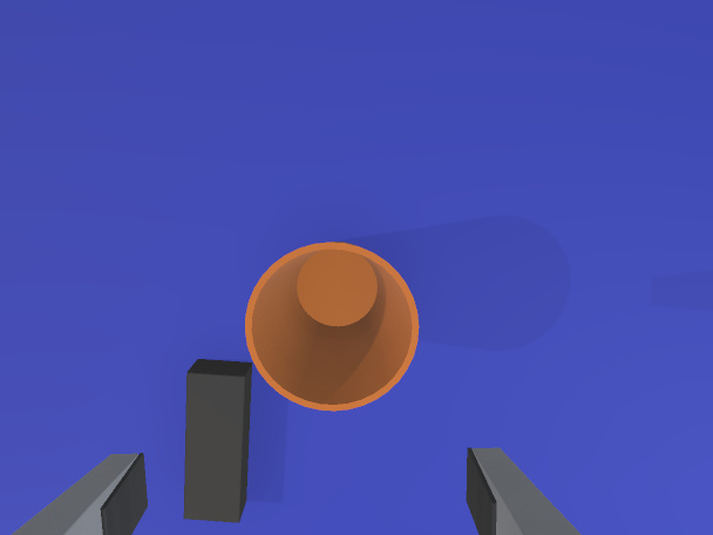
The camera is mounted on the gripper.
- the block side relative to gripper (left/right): Left
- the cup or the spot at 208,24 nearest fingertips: The cup
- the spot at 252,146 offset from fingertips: Left 4.2 cm / up 8.7 cm / forward 22.0 cm
